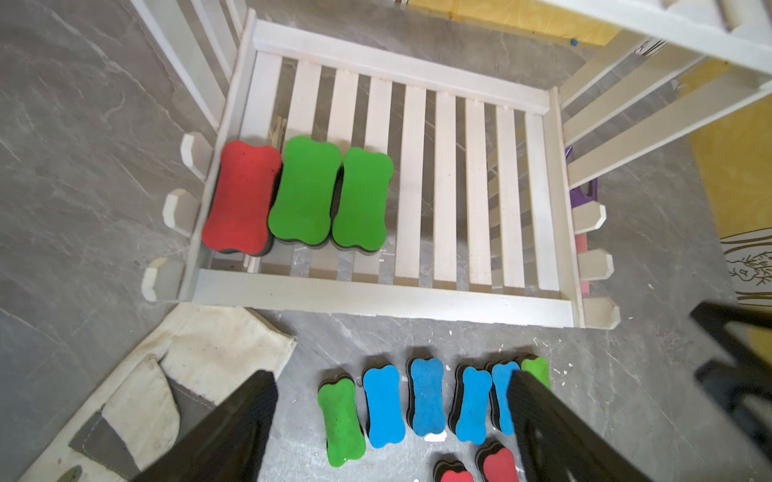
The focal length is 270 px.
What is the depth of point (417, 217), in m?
0.214
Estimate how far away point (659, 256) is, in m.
0.438
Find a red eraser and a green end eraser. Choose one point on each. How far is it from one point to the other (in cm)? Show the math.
Red eraser: at (250, 166), depth ≈ 17.7 cm
Green end eraser: at (368, 169), depth ≈ 19.5 cm
Gap in the image plane ≈ 7.6 cm
Depth gap = 19.5 − 17.7 = 1.8 cm
Total distance = √(gap in the image plane² + depth gap²) = √(7.6² + 1.8²) = 7.8 cm
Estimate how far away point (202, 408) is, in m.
0.262
